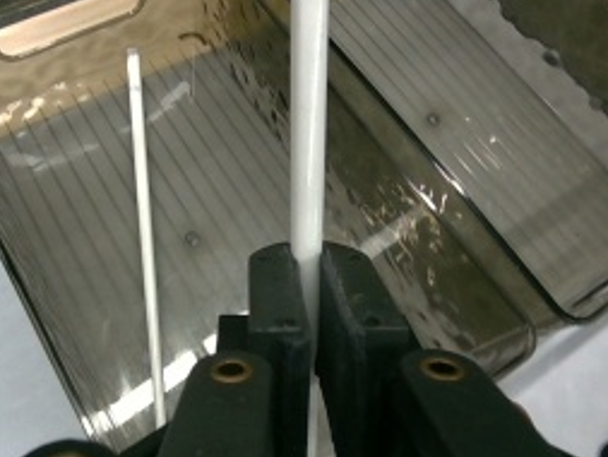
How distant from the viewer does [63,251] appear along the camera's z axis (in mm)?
257

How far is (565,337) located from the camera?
284mm

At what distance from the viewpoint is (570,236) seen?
30.8 centimetres

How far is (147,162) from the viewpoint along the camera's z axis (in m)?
0.287

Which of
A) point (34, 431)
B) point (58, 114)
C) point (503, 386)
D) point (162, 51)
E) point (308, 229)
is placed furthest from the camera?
point (162, 51)

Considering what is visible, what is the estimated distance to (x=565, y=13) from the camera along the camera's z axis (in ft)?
1.038

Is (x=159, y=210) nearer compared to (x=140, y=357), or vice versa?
(x=140, y=357)

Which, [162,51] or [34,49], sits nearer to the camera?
[34,49]

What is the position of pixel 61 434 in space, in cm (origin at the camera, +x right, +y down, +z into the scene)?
(-11.0, 9.3, 22.3)

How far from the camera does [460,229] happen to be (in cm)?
21.5

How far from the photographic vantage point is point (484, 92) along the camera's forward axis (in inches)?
13.58

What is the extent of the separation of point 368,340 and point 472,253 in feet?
0.510

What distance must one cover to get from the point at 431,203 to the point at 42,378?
0.194 metres

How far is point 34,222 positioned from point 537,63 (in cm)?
31.5

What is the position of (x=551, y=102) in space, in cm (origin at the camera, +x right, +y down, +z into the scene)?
(15.6, -8.0, 34.7)

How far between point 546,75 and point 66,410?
336 mm

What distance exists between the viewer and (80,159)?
0.922 feet

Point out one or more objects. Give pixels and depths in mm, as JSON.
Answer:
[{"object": "thin white chopstick", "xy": [306, 107], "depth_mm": 84}]
